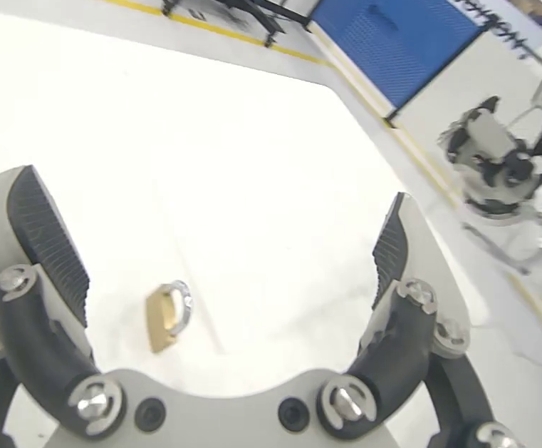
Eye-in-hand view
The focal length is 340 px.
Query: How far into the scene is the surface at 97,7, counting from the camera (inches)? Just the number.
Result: 63.4
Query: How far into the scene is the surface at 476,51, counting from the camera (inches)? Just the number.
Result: 104.2
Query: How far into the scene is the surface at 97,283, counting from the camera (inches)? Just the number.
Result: 10.6
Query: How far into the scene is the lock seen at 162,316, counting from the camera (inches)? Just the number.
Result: 10.2
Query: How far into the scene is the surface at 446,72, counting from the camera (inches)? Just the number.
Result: 111.7
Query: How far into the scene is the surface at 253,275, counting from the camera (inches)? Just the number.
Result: 14.9
